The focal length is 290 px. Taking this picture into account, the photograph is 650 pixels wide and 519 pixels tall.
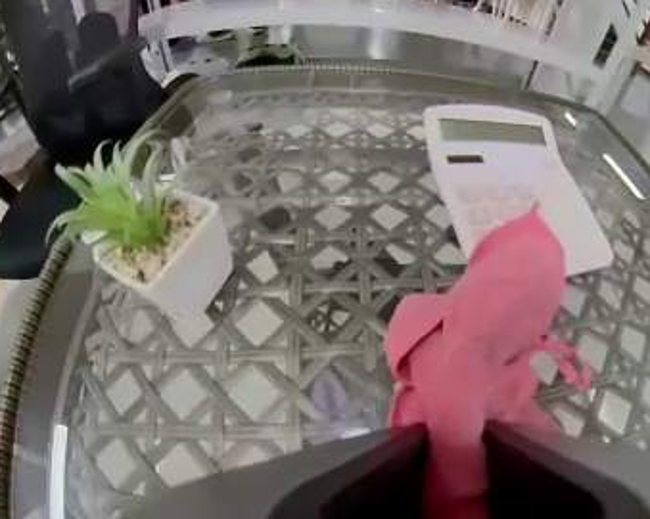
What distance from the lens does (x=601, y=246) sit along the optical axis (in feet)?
0.457

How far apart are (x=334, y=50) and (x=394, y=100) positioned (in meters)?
1.447

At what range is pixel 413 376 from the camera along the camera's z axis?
10.1 cm

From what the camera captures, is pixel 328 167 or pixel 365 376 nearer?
pixel 365 376

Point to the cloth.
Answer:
(476, 357)

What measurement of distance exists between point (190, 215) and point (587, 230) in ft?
0.811

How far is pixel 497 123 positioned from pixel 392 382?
8.15 inches

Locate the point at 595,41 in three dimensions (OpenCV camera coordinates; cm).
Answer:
(111.4, -110.9, 77.2)

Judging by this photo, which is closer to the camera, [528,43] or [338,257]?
[338,257]

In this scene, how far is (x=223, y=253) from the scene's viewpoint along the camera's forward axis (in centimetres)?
16.3

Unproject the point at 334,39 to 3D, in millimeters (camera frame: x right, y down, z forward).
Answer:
(-36, -1182, 1420)

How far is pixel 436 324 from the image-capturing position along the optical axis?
104 millimetres

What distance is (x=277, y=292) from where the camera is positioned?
0.598ft

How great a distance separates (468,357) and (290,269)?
0.415 feet

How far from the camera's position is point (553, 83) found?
1.068m

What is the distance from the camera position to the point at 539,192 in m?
0.166

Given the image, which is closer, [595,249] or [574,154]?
[595,249]

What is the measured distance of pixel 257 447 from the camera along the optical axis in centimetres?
13.0
